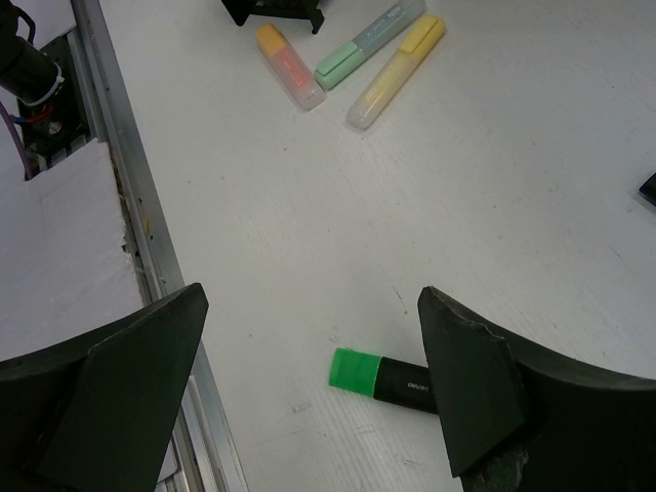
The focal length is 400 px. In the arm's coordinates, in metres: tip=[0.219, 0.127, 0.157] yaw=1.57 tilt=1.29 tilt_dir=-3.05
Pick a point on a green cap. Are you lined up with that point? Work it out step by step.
Green cap: at (354, 371)
Spot straight below the gripper: (381, 352)
Gap right in the image ≈ -0.016 m
Gap up in the image ≈ -0.014 m
Image right, in the arm's axes = (cos(yaw), sin(yaw)) = (cos(1.57), sin(1.57)) = (0.001, 1.000)
Image up, in the arm's axes = (-sin(yaw), cos(yaw)) = (-1.000, 0.001)
Move = gap right · image right + gap up · image up = -0.016 · (0.001, 1.000) + (-0.014) · (-1.000, 0.001) = (0.014, -0.016) m
Goal = tip + move = (0.219, 0.127) + (0.014, -0.016) = (0.233, 0.111) m
Distance to move = √(0.014² + (-0.016)²) = 0.021 m
Lined up (within 0.02 m)? 0.021 ≥ 0.02, so no
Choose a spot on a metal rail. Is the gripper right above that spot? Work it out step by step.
Metal rail: at (133, 204)
Spot straight below the gripper: (381, 352)
Gap right in the image ≈ -0.251 m
Gap up in the image ≈ 0.158 m
Image right, in the arm's axes = (cos(yaw), sin(yaw)) = (cos(1.57), sin(1.57)) = (0.001, 1.000)
Image up, in the arm's axes = (-sin(yaw), cos(yaw)) = (-1.000, 0.001)
Move = gap right · image right + gap up · image up = -0.251 · (0.001, 1.000) + 0.158 · (-1.000, 0.001) = (-0.158, -0.251) m
Goal = tip + move = (0.219, 0.127) + (-0.158, -0.251) = (0.061, -0.124) m
Distance to move = √((-0.158)² + (-0.251)²) = 0.297 m
Lined up (within 0.02 m)? 0.297 ≥ 0.02, so no
